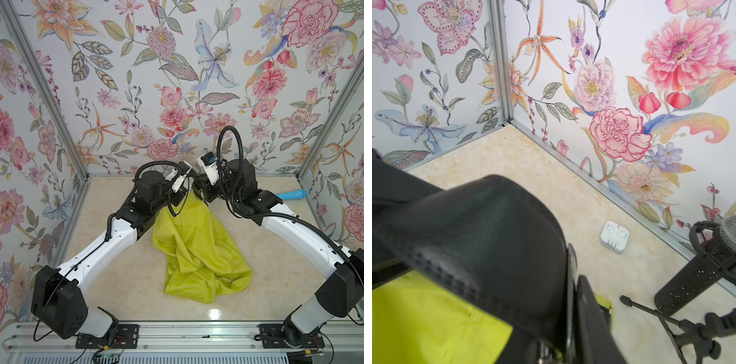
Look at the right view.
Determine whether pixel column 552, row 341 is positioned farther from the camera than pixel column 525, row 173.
no

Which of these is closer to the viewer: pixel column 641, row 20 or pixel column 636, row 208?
pixel column 641, row 20

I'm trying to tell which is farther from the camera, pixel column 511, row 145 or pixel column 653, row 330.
pixel column 511, row 145

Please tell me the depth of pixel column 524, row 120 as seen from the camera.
about 0.743 metres

